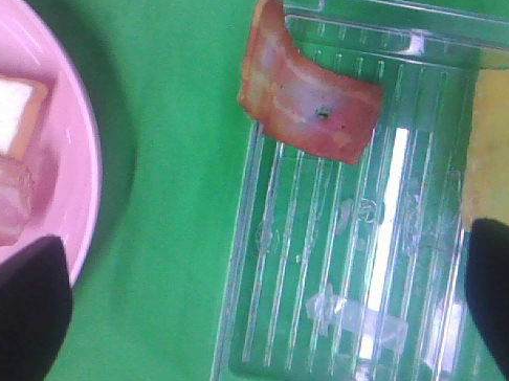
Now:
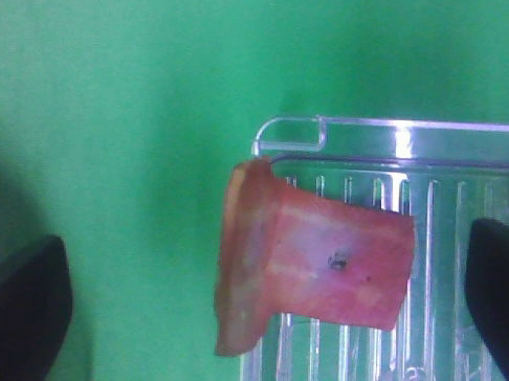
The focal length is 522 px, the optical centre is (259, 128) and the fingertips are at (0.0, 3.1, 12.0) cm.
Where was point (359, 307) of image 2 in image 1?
[333, 145]
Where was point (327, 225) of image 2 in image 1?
[318, 86]
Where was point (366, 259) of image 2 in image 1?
[342, 113]
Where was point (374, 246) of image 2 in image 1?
[350, 105]
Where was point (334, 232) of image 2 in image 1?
[322, 92]
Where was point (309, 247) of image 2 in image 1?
[302, 100]
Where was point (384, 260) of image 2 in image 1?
[356, 115]
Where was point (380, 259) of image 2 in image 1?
[353, 114]
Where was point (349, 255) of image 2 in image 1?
[331, 110]
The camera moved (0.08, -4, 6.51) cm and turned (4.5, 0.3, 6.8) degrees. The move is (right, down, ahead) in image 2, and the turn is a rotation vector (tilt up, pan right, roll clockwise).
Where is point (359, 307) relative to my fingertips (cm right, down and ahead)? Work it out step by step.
In image 1: (333, 145)
Lens distortion: small
With the camera's turn undone = (333, 145) rotated by (-4.5, -0.3, -6.8) degrees = (335, 177)
Parallax in y = 177 - 307 = -130 px
Pixels from centre = 177 - 128 = 49 px
Depth = (focal length · move down - pixels from centre · move ahead) / parallax = (522 · (-4) - 49 · 6.51) / (-130) = (-2088 - 318.99) / (-130) = -2406.99 / (-130) = 18.5 cm
Right of the camera = (x - centre x) · depth / focal length = (359 - 259) · 18.5 / 522 = 3.5 cm
Down from the camera = (y - centre y) · depth / focal length = (307 - 128) · 18.5 / 522 = 6.3 cm
Offset = (right, down, depth) - fingertips = (3.5, 6.3, 18.5) - (0.0, 3.1, 12.0) = (3.5, 3.2, 6.5) cm
Between the fingers? no
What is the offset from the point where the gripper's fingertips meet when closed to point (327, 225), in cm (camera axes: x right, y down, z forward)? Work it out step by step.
In image 1: (318, 86)
Lens distortion: small
With the camera's turn undone = (318, 86) rotated by (-4.5, -0.3, -6.8) degrees = (312, 121)
Parallax in y = 121 - 225 = -104 px
Pixels from centre = 121 - 128 = -7 px
Depth = (focal length · move down - pixels from centre · move ahead) / parallax = (522 · (-4) - (-7) · 6.51) / (-104) = (-2088 - (-45.57)) / (-104) = -2042.43 / (-104) = 19.6 cm
Right of the camera = (x - centre x) · depth / focal length = (327 - 259) · 19.6 / 522 = 2.6 cm
Down from the camera = (y - centre y) · depth / focal length = (225 - 128) · 19.6 / 522 = 3.6 cm
Offset = (right, down, depth) - fingertips = (2.6, 3.6, 19.6) - (0.0, 3.1, 12.0) = (2.6, 0.5, 7.6) cm
Between the fingers? no
